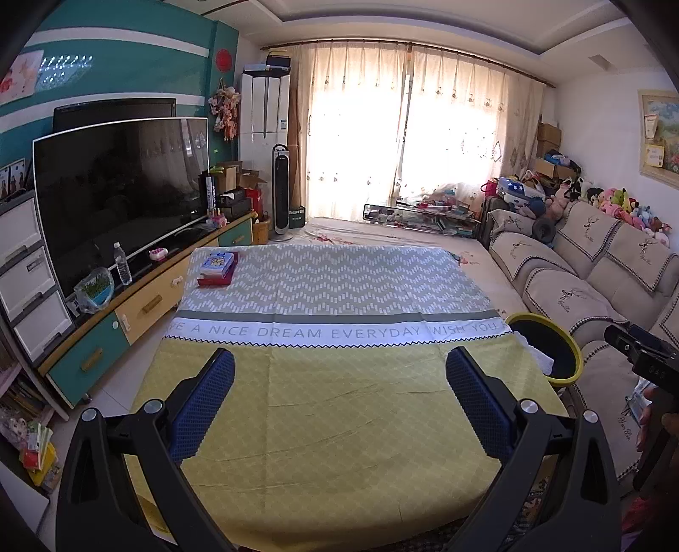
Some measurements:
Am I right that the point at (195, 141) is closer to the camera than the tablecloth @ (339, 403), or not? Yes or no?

No

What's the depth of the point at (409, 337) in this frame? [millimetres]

The camera is 417 mm from the point at (409, 337).

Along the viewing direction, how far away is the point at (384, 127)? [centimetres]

260.3 cm from the camera.

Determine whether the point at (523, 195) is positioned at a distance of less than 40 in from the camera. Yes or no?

No

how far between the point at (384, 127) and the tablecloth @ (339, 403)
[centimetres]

Straight line: 304.9 cm.

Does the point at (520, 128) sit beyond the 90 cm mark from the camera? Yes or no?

Yes

